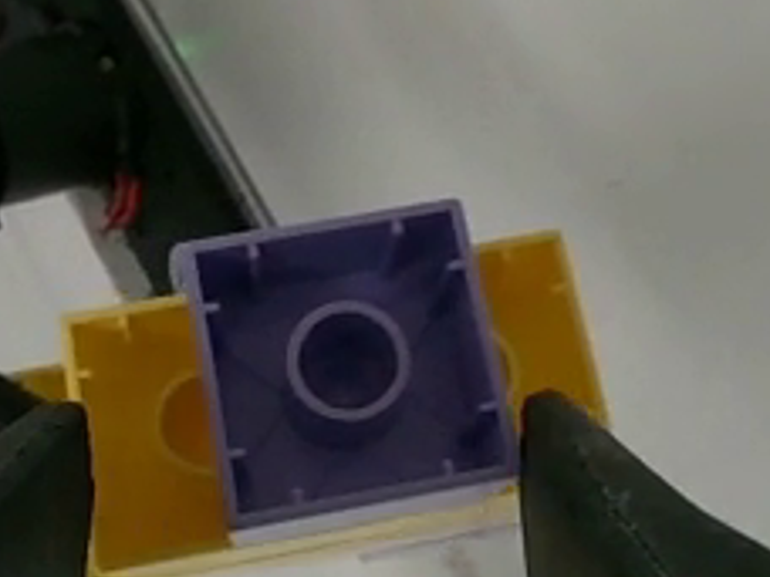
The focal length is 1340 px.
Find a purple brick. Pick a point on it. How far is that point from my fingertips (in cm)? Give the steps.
Where the fingertips would meet: pixel (304, 425), depth ≈ 14.9 cm
Purple brick: pixel (339, 328), depth ≈ 15.0 cm
Ahead = object depth - fingertip depth = 15.0 - 14.9 = 0.1 cm
Right of the fingertips ≈ 0.4 cm
Down from the fingertips ≈ -1.1 cm
Straight-line distance = sqrt(ahead^2 + right^2 + down^2) = sqrt(0.1^2 + 0.4^2 + (-1.1)^2) = 1.2 cm
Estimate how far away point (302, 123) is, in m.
0.454
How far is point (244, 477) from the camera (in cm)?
14.8
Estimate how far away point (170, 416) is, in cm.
16.1
